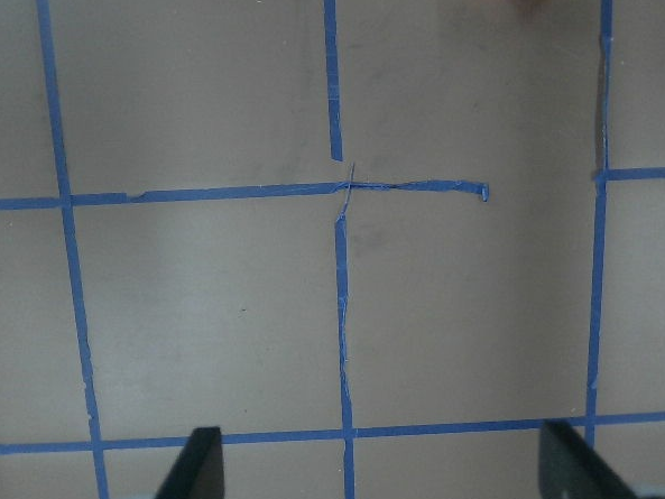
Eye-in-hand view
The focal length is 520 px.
From the viewpoint of this photo, point (562, 139) is forty-seven centimetres away.
Measured from the camera, point (15, 271) is forty-eight centimetres away.
The depth of point (442, 29) is forty-five centimetres.
The distance of point (186, 1) from point (86, 324) is about thirty-one centimetres.
The distance from the camera to point (368, 214) is forty-eight centimetres.
The distance separating point (368, 214) and point (442, 29) is roughly seventeen centimetres.
